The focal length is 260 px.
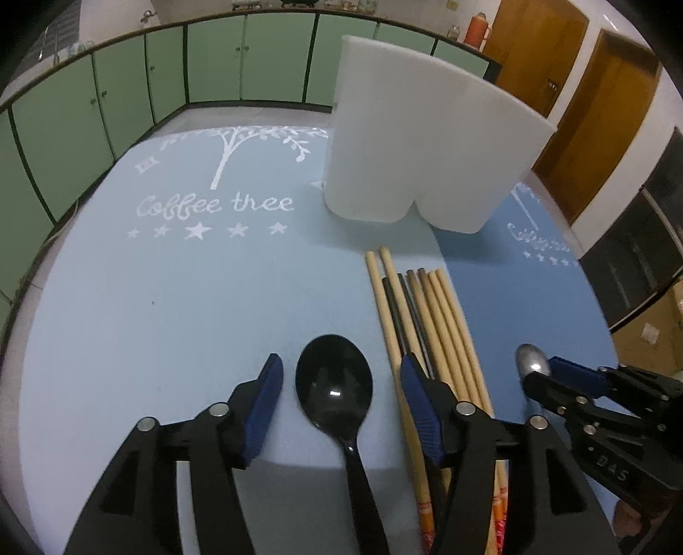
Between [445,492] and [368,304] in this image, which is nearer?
[445,492]

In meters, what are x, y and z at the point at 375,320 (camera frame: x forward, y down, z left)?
(0.144, 0.017, -0.019)

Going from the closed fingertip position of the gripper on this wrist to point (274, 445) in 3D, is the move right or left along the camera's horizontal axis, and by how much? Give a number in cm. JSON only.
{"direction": "left", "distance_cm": 3.0}

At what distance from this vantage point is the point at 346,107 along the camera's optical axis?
0.117 metres

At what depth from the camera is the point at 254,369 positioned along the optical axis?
0.118 metres

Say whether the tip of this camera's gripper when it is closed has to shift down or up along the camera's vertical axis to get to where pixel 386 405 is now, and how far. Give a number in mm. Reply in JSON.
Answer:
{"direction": "down", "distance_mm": 22}

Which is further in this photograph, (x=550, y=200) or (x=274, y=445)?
(x=550, y=200)

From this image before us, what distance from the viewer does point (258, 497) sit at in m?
0.085

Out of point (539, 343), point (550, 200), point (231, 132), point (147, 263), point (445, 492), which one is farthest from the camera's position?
point (550, 200)

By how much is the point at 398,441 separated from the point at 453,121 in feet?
0.569

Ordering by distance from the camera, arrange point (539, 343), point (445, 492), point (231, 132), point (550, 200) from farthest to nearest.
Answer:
point (550, 200)
point (231, 132)
point (539, 343)
point (445, 492)

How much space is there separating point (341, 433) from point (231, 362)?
0.062 meters

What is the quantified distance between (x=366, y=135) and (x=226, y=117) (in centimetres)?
176.0

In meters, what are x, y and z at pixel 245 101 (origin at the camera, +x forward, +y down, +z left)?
(1.418, -1.348, 0.678)

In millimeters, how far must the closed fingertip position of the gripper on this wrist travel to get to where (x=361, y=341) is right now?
15

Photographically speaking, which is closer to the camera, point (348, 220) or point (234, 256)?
point (234, 256)

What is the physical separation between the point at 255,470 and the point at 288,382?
0.153 ft

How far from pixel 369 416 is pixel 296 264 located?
9.4 centimetres

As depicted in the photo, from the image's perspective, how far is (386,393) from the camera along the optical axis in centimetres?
12.3

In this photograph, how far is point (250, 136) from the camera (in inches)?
8.88

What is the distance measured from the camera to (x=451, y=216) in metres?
0.187

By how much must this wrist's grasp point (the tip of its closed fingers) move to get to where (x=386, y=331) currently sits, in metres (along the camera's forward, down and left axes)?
(0.008, -0.013, -0.025)

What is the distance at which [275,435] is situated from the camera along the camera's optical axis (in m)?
0.103

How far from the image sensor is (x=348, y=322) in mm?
141

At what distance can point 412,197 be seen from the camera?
174 millimetres

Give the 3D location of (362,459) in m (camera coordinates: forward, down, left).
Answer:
(0.104, 0.079, -0.010)

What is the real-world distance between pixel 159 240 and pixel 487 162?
0.741 ft
